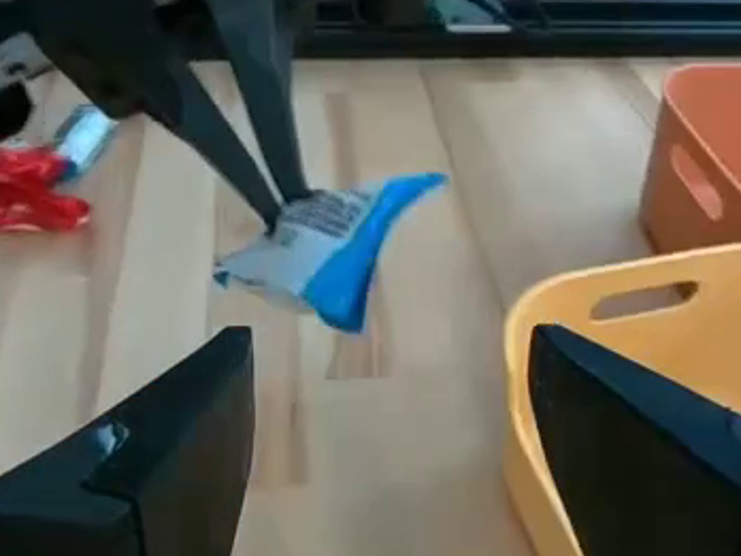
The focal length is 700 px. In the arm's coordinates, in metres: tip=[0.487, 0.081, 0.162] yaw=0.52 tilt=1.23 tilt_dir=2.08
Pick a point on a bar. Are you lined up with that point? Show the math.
Bar: at (318, 248)
Going straight down, the gripper lands: below the image
Gap right in the image: about -0.016 m
Gap up in the image: about 0.028 m
Image right, in the arm's axes = (cos(yaw), sin(yaw)) = (cos(0.52), sin(0.52)) = (0.868, 0.497)
Image up, in the arm's axes = (-sin(yaw), cos(yaw)) = (-0.497, 0.868)
Move = gap right * image right + gap up * image up = -0.016 * (0.868, 0.497) + 0.028 * (-0.497, 0.868) = (-0.028, 0.016) m
Goal = tip + move = (0.487, 0.081) + (-0.028, 0.016) = (0.459, 0.097) m
Distance to move = sqrt((-0.028)^2 + 0.016^2) = 0.032 m
Lined up (within 0.02 m)? 0.032 >= 0.02, so no
